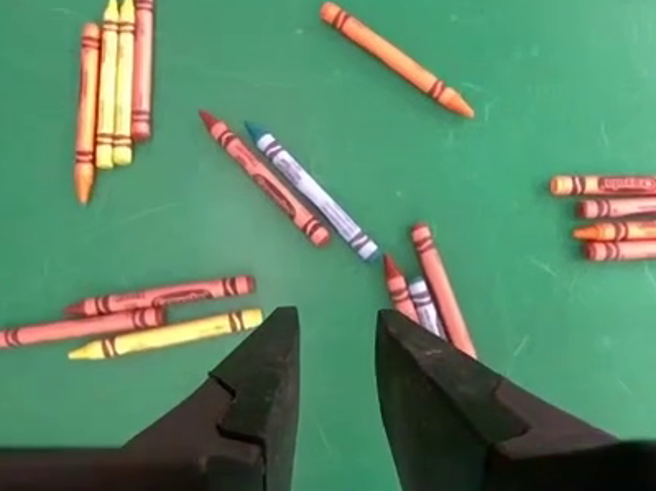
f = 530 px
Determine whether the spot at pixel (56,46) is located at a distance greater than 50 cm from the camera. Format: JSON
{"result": false}

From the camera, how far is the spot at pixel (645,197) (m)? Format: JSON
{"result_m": 0.262}

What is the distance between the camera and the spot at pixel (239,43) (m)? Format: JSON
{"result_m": 0.273}

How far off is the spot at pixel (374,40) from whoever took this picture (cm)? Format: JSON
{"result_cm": 26.9}

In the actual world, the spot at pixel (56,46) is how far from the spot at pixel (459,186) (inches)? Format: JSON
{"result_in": 8.6}

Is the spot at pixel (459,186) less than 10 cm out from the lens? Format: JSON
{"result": false}

